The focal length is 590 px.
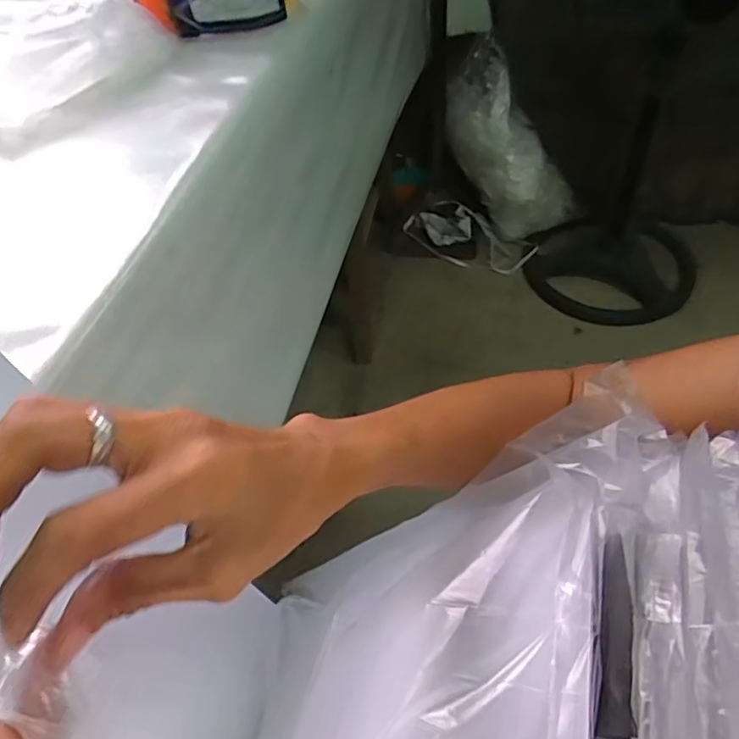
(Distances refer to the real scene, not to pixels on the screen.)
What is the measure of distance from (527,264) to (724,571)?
4.915 ft

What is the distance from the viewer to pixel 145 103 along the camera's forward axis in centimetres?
55.6

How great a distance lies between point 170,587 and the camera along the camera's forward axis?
19.8cm

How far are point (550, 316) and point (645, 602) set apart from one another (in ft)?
4.33

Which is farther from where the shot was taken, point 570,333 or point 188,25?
point 570,333

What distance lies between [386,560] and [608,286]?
1345mm

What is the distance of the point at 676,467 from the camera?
22.1 centimetres

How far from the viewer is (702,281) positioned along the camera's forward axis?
57.73 inches

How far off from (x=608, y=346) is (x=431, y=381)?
439 millimetres

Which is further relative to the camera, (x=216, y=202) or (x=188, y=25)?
(x=188, y=25)

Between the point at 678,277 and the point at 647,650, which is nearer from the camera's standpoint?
the point at 647,650

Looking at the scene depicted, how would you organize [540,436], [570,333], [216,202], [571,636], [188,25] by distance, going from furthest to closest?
[570,333]
[188,25]
[216,202]
[540,436]
[571,636]

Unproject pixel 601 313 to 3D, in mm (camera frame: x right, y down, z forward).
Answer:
(577, -138, 1465)

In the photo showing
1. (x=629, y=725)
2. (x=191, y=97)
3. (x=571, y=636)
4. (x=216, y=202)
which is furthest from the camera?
(x=191, y=97)

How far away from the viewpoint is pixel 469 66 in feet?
4.74

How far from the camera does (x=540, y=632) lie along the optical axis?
0.687 feet

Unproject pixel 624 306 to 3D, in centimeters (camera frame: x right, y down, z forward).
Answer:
(63.4, -15.7, 146.6)

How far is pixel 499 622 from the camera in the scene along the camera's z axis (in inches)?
8.36

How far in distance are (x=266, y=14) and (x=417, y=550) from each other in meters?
0.58

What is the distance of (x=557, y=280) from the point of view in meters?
1.55

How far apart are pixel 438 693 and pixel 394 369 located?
3.991 ft

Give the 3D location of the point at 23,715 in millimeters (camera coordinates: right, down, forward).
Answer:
(-108, 108, 184)

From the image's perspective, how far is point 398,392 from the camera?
4.634ft
